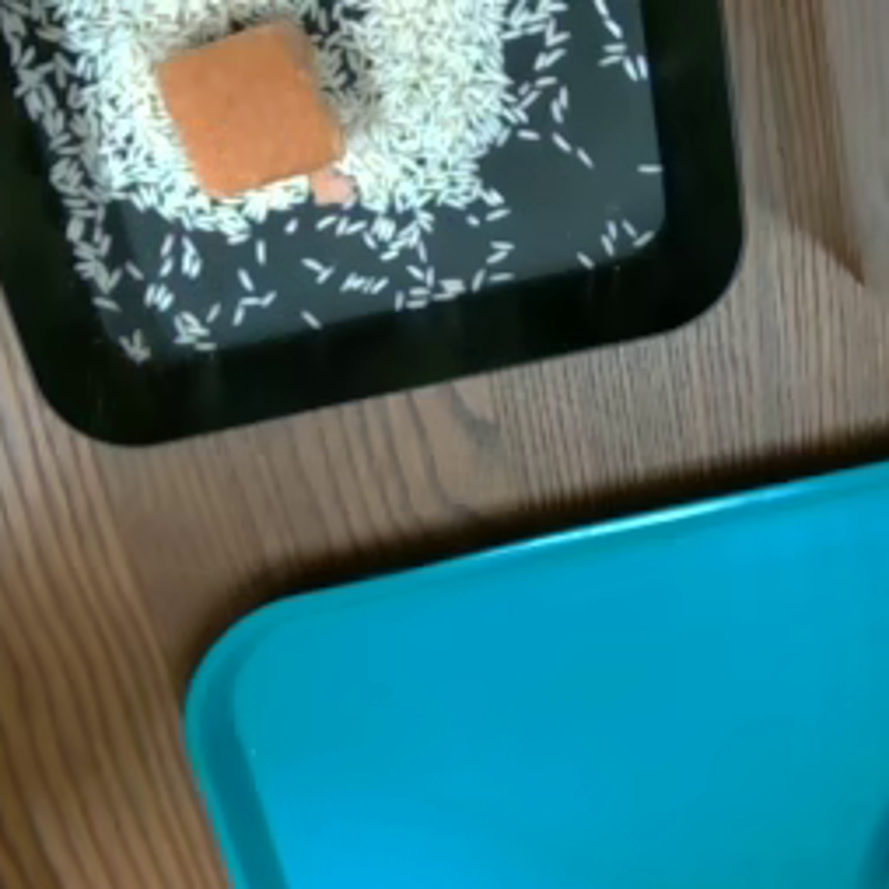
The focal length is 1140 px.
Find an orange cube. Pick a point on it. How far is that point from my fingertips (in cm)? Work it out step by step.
Where the fingertips would meet: pixel (444, 819), depth ≈ 9.5 cm
Orange cube: pixel (260, 134), depth ≈ 28.4 cm
Ahead = object depth - fingertip depth = 28.4 - 9.5 = 18.9 cm
Right of the fingertips ≈ -4.8 cm
Down from the fingertips ≈ -10.4 cm
Straight-line distance = √(ahead² + right² + down²) = √(18.9² + (-4.8)² + (-10.4)²) = 22.1 cm
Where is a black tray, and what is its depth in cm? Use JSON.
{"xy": [176, 397], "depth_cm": 32.5}
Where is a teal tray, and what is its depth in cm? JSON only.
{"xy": [579, 747], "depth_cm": 39.3}
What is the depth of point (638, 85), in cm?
31.3
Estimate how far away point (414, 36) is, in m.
0.302
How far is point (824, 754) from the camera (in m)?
0.405
